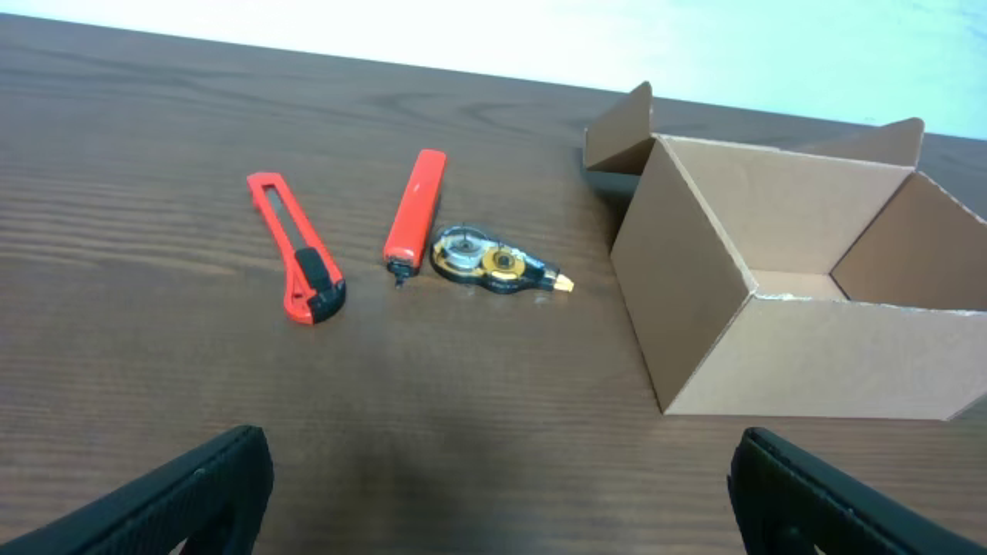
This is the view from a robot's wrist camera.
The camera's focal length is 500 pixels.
- Tell me whether the jaws would still fall short of the red box cutter @ (313, 276) once pushed 13cm along their axis.
- Yes.
- Is the red marker @ (417, 210) less than 60cm from the gripper's fingertips?
- Yes.
- You're trying to reach the red box cutter @ (313, 276). Move left or right?
- Left.
